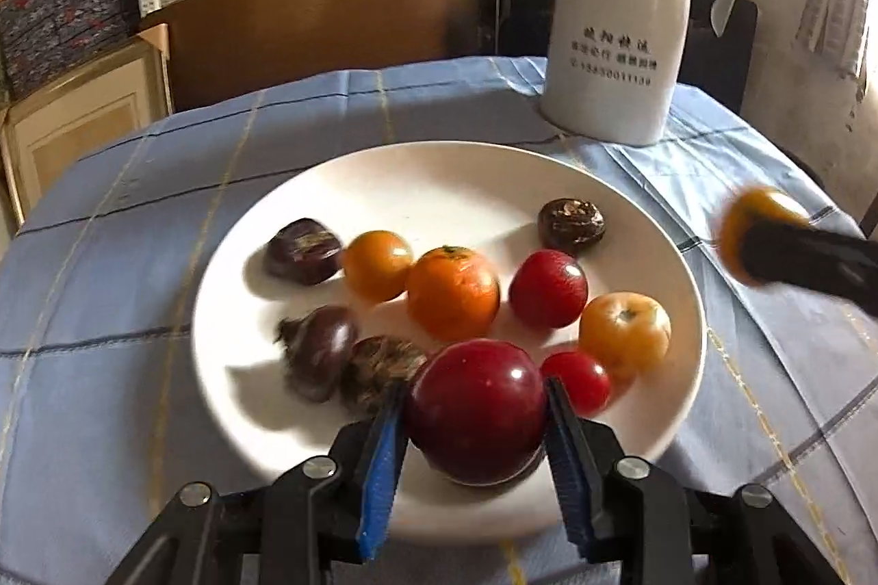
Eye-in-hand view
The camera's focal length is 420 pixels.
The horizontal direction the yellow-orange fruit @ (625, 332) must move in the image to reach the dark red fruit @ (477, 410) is left.
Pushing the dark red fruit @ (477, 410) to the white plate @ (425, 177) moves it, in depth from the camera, farther
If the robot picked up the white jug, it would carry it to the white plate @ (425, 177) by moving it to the left in the frame.
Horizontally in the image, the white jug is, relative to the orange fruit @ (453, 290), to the right.
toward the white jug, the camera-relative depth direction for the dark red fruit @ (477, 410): farther
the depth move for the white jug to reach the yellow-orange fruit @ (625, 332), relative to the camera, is closer
